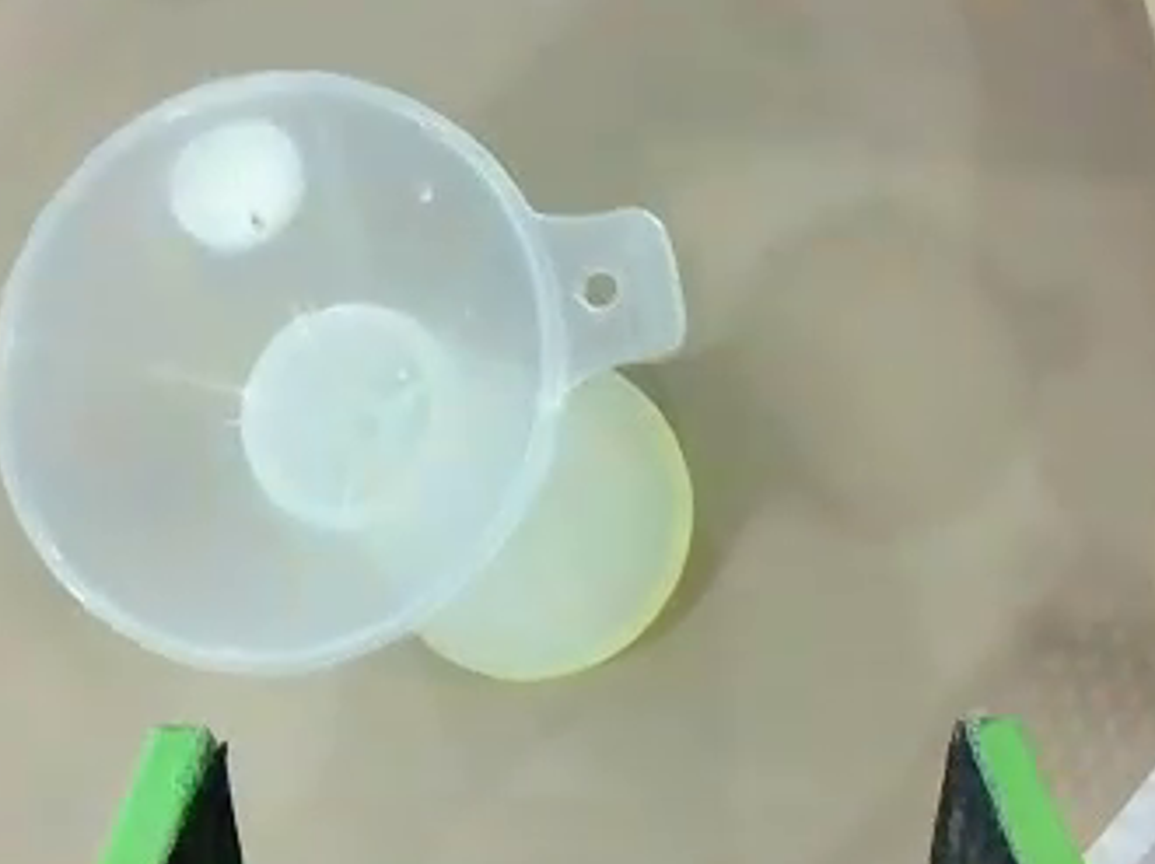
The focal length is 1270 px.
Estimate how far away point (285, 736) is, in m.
0.416
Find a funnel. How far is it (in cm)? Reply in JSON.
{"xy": [316, 421], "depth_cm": 25.3}
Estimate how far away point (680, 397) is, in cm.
40.8
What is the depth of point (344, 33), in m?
0.466
